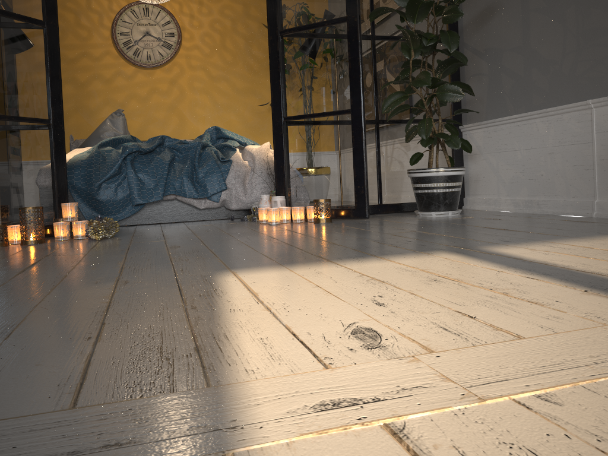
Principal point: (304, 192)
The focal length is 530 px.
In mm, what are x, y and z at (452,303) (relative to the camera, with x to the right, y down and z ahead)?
(292, 218, 1030)

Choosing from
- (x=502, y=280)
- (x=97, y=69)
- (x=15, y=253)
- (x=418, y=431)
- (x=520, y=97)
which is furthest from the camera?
(x=97, y=69)

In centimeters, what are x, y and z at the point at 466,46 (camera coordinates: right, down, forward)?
(115, -103, 371)

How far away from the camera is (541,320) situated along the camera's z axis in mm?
881

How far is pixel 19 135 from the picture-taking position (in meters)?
2.83

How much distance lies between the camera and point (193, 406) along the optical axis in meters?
0.60

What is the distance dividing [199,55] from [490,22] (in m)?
3.45

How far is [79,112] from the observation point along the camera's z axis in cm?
555

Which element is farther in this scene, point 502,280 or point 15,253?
point 15,253

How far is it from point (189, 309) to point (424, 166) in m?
2.89

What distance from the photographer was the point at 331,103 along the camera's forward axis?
127 inches

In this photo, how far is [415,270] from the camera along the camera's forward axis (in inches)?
55.6

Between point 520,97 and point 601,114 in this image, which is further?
point 520,97

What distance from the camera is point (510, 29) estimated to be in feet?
10.7

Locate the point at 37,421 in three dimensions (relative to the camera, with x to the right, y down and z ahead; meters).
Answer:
(-0.29, 0.25, 0.58)

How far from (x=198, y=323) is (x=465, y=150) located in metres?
2.77

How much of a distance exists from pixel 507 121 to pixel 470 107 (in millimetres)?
435

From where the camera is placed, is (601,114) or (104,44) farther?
(104,44)

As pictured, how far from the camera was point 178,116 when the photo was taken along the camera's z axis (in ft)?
19.1

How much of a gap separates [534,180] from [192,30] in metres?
4.18

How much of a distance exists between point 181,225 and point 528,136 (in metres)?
2.23

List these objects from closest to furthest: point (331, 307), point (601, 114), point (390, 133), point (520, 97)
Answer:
point (331, 307) < point (601, 114) < point (520, 97) < point (390, 133)

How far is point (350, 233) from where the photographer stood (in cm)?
242
